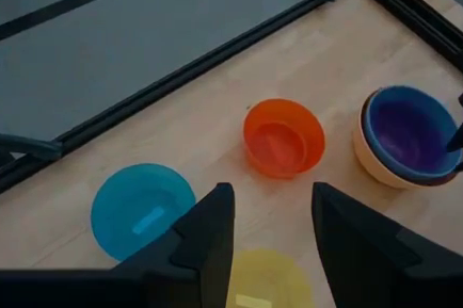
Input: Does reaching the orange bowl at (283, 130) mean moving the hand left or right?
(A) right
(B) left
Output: A
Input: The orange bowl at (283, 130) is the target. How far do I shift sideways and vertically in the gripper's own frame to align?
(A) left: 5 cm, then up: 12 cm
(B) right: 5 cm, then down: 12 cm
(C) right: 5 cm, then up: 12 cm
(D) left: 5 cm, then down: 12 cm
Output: B
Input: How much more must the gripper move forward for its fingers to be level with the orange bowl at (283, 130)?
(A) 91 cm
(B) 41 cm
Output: B
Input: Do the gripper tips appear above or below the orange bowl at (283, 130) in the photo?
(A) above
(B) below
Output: B
